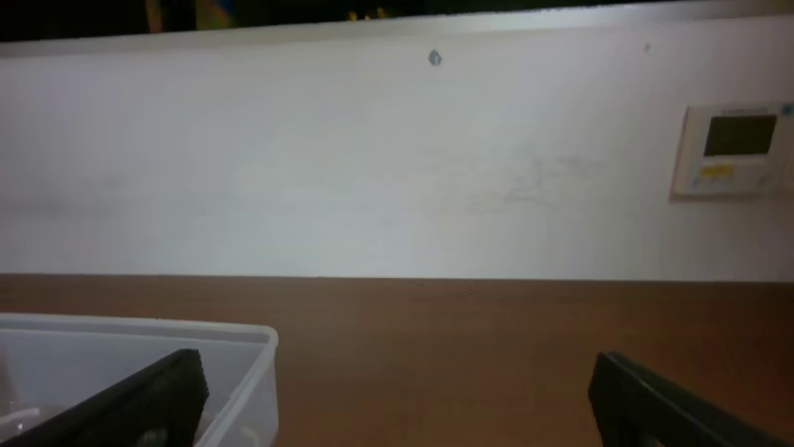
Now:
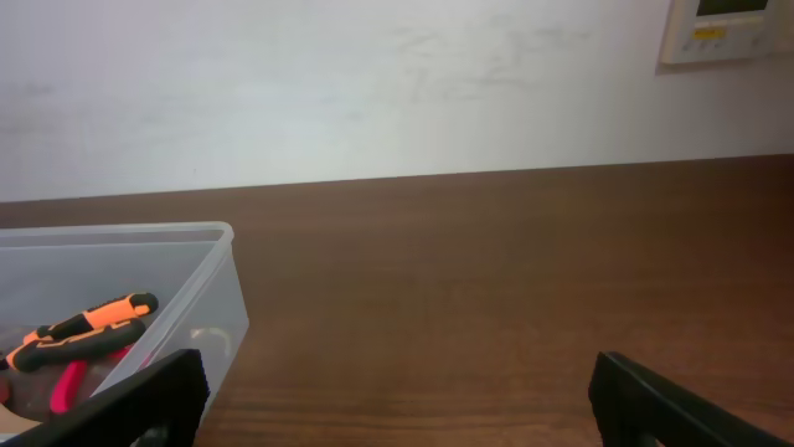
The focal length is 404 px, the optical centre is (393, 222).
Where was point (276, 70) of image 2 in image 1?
[320, 177]
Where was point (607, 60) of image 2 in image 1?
[622, 187]
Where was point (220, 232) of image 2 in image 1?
[266, 337]
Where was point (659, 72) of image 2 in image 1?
[672, 201]
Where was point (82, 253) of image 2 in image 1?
[136, 343]
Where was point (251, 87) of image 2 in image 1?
[296, 190]
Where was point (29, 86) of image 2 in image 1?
[105, 176]
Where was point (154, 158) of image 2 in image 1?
[199, 244]
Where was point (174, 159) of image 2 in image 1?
[217, 247]
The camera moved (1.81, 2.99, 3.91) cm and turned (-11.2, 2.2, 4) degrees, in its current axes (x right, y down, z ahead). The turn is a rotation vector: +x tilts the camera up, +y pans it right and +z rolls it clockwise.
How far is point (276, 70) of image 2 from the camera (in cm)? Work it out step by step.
In image 1: (320, 177)
Lens distortion: small
Corrected for the turn = (320, 177) rotated by (11.2, -2.2, -4) degrees = (294, 100)
Shift in y = 100 − 70 = 30 px
Pixels from centre = 100 − 222 = -122 px
Depth = (focal length × move down − pixels from centre × move ahead) / shift = (404 × 2.99 − (-122) × 3.91) / 30 = (1207.96 − (-477.02)) / 30 = 1684.98 / 30 = 56.2 cm
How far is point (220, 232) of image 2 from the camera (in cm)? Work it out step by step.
In image 1: (266, 337)
Lens distortion: small
Corrected for the turn = (266, 337) rotated by (11.2, -2.2, -4) degrees = (259, 265)
Shift in x = 259 − 220 = 39 px
Pixels from centre = 259 − 393 = -134 px
Depth = (focal length × move right − pixels from centre × move ahead) / shift = (404 × 1.81 − (-134) × 3.91) / 39 = (731.24 − (-523.94)) / 39 = 1255.18 / 39 = 32.2 cm
